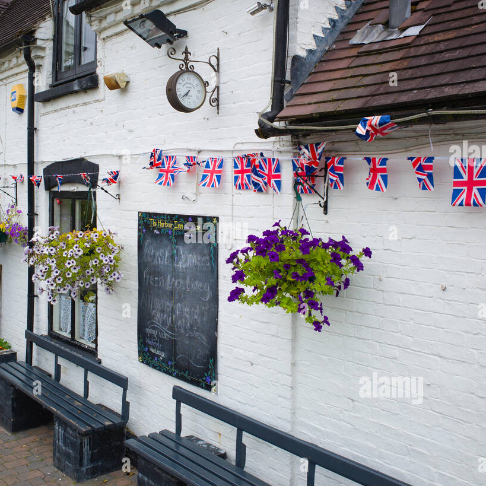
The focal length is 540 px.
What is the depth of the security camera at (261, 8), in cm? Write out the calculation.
Edge pixels: (246, 11), (273, 4)
Real size ≈ 22.5 cm
Size in pixels = √((273 - 246)² + (11 - 4)²) = 28 px
Depth = focal length × real size / size in pixels = 540 × 22.5 / 28 = 433.9 cm
